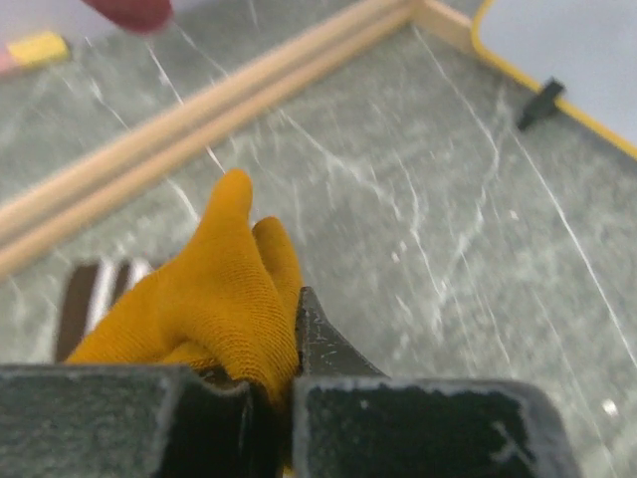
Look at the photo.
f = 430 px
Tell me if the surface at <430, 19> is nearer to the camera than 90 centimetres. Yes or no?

yes

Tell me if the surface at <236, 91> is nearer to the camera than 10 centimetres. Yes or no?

no

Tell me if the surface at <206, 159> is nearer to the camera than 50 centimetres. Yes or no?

yes

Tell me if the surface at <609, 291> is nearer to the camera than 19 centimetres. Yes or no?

no

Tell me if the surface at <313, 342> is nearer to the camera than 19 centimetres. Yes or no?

yes

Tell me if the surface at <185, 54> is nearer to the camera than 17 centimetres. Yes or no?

no

